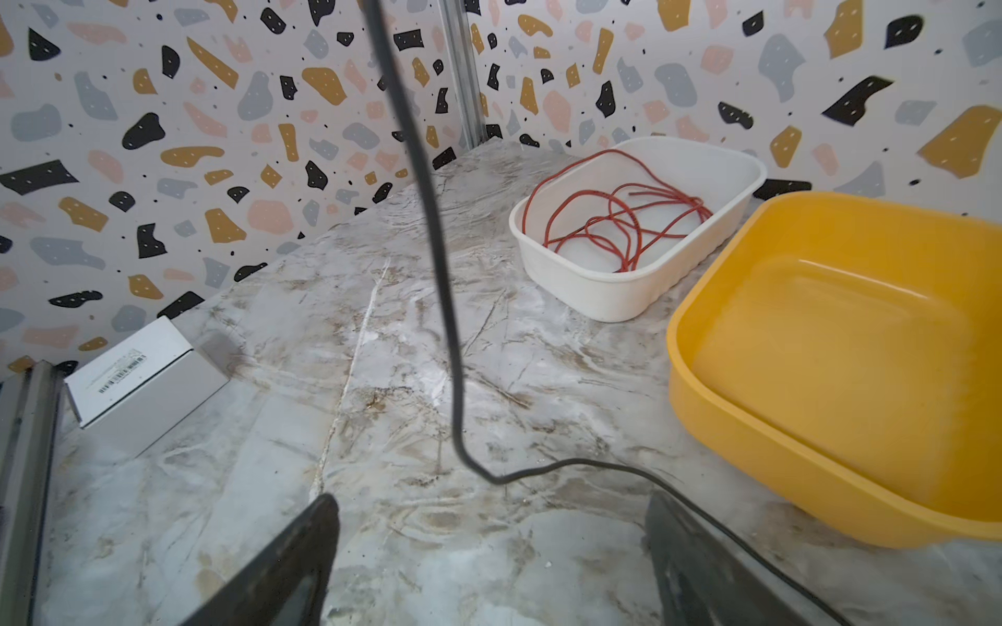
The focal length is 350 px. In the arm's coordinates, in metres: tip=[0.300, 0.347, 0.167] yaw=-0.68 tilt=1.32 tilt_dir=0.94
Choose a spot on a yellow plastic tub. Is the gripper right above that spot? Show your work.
Yellow plastic tub: at (836, 329)
Going straight down, the gripper lands at: (535, 625)
Gap right in the picture ~ 0.254 m
Gap up in the picture ~ 0.159 m
Picture right, in the arm's axes = (cos(yaw), sin(yaw)) = (cos(-0.68), sin(-0.68)) = (0.778, -0.629)
Picture up, in the arm's axes = (-sin(yaw), cos(yaw)) = (0.629, 0.778)
Move = gap right * picture right + gap up * picture up = 0.254 * (0.778, -0.629) + 0.159 * (0.629, 0.778) = (0.298, -0.036) m
Target = tip + move = (0.300, 0.347) + (0.298, -0.036) = (0.598, 0.311) m
Distance to move = sqrt(0.298**2 + (-0.036)**2) = 0.300 m
Lined up (within 0.02 m)? 0.300 >= 0.02, so no
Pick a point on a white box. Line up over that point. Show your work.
White box: at (137, 389)
Going straight down, the gripper lands at: (535, 625)
Gap right in the picture ~ -0.325 m
Gap up in the picture ~ 0.150 m
Picture right, in the arm's axes = (cos(yaw), sin(yaw)) = (cos(-0.68), sin(-0.68)) = (0.778, -0.629)
Picture up, in the arm's axes = (-sin(yaw), cos(yaw)) = (0.629, 0.778)
Move = gap right * picture right + gap up * picture up = -0.325 * (0.778, -0.629) + 0.150 * (0.629, 0.778) = (-0.159, 0.321) m
Target = tip + move = (0.300, 0.347) + (-0.159, 0.321) = (0.141, 0.668) m
Distance to move = sqrt((-0.159)**2 + 0.321**2) = 0.358 m
Already lined up (within 0.02 m)? 0.358 >= 0.02, so no
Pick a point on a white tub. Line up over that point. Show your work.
White tub: at (718, 175)
Going straight down, the gripper lands at: (535, 625)
Gap right in the picture ~ 0.239 m
Gap up in the picture ~ 0.342 m
Picture right, in the arm's axes = (cos(yaw), sin(yaw)) = (cos(-0.68), sin(-0.68)) = (0.778, -0.629)
Picture up, in the arm's axes = (-sin(yaw), cos(yaw)) = (0.629, 0.778)
Move = gap right * picture right + gap up * picture up = 0.239 * (0.778, -0.629) + 0.342 * (0.629, 0.778) = (0.401, 0.116) m
Target = tip + move = (0.300, 0.347) + (0.401, 0.116) = (0.701, 0.463) m
Distance to move = sqrt(0.401**2 + 0.116**2) = 0.417 m
Already lined up (within 0.02 m)? 0.417 >= 0.02, so no
